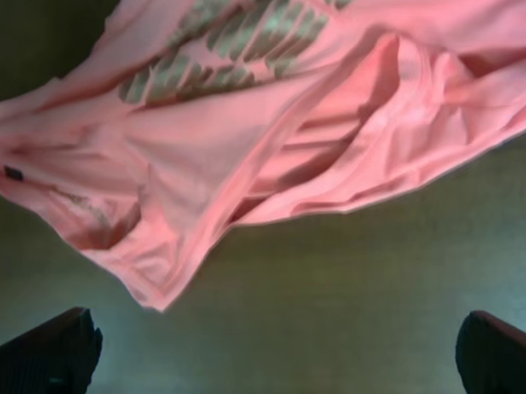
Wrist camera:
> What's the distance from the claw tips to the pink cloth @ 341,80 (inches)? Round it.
10in
